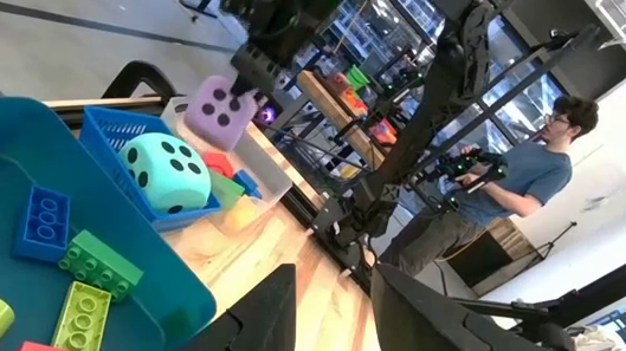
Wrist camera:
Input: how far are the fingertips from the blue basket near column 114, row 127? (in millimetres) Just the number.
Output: 424
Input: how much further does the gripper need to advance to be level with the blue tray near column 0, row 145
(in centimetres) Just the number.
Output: 24.5
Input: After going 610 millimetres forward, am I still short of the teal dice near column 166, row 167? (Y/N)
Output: N
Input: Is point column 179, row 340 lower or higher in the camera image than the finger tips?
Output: lower
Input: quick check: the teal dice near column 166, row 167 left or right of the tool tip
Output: left
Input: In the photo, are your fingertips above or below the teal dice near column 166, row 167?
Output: below
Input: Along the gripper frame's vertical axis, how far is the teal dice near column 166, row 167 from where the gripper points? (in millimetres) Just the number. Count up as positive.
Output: -35
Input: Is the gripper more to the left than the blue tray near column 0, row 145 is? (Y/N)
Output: N
